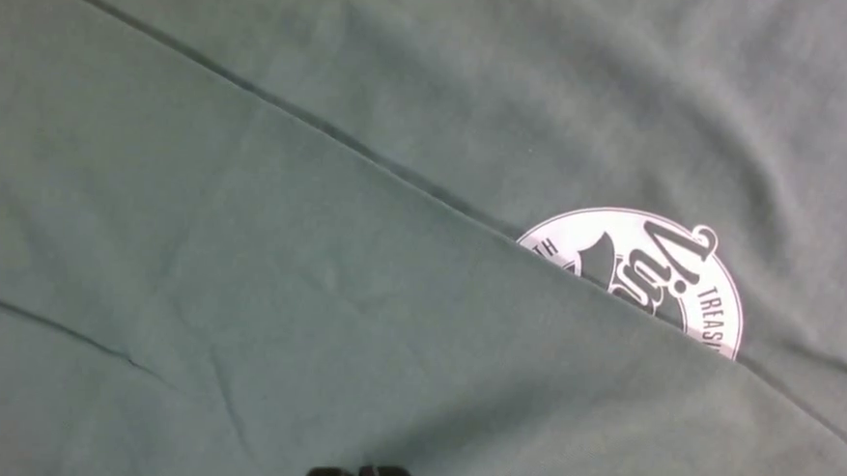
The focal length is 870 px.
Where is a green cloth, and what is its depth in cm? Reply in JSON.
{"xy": [140, 181], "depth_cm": 30.2}
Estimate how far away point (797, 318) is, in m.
0.283
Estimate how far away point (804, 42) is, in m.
0.293
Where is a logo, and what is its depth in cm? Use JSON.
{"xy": [651, 261], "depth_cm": 28.8}
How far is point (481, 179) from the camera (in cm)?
29.4
